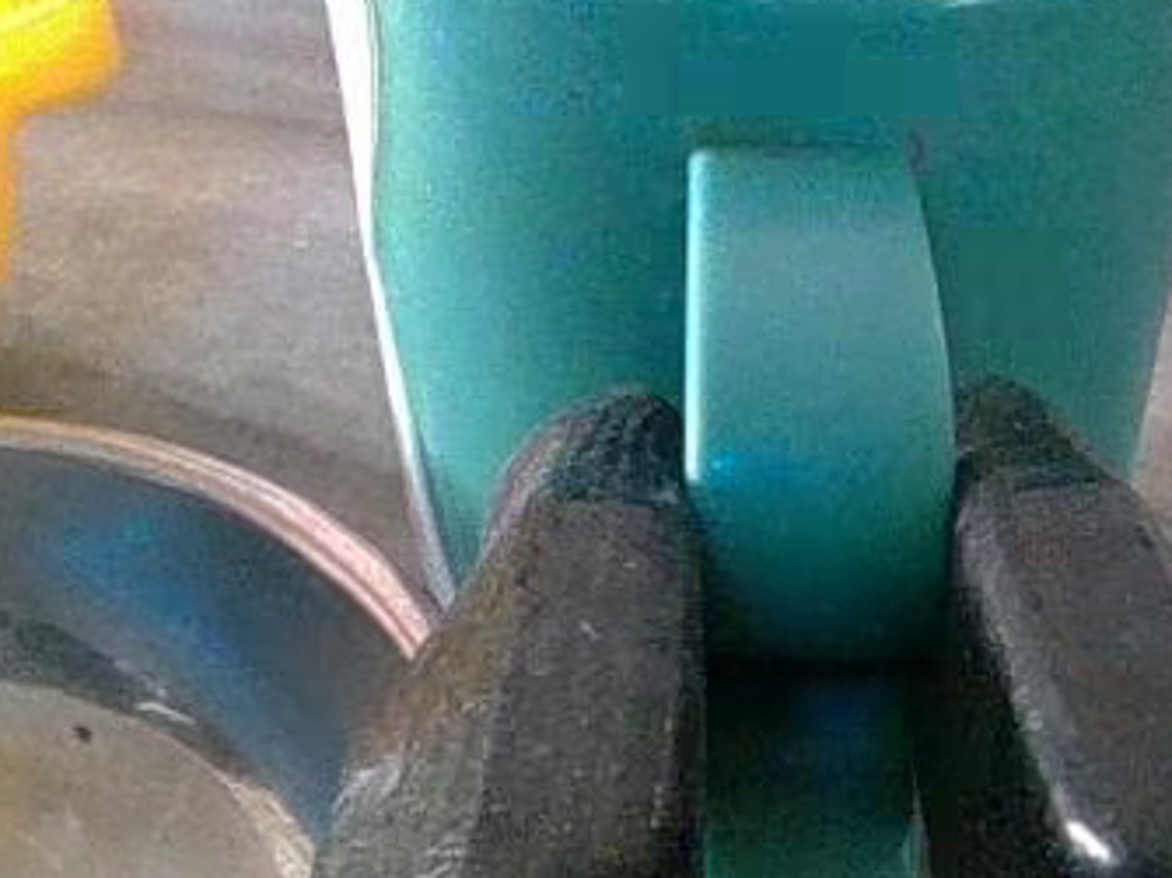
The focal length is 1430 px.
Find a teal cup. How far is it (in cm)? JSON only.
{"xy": [778, 113], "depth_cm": 9.7}
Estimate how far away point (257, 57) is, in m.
0.346
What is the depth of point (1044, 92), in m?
0.103
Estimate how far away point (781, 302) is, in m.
0.084
